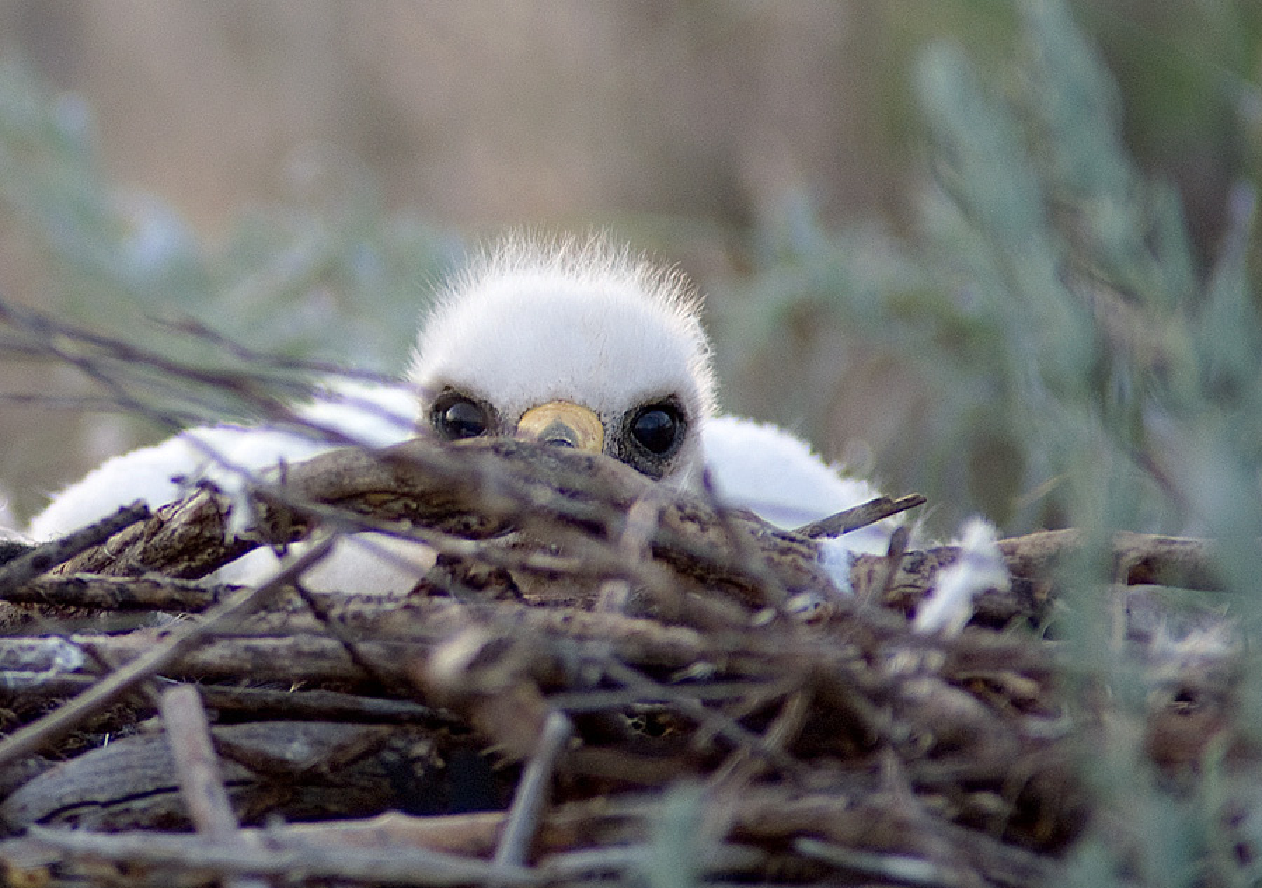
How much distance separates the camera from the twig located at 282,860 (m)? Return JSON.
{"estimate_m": 0.369}
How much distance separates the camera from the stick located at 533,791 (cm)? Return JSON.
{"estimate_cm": 37.6}
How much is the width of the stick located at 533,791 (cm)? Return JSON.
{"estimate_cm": 0.6}
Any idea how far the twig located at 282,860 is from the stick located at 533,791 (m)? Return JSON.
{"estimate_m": 0.047}
